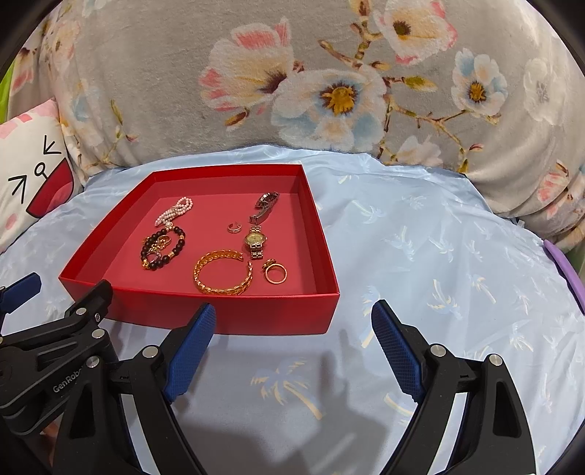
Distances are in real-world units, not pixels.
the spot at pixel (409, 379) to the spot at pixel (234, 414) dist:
109 millimetres.
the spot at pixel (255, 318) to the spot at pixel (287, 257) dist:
98 millimetres.
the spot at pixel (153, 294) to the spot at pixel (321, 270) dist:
128 millimetres.
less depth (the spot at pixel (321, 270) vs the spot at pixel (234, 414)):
The spot at pixel (234, 414).
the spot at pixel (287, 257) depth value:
233 millimetres.
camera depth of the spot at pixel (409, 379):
64 millimetres.
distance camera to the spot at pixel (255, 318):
144 millimetres.
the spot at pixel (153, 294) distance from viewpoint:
124 millimetres.
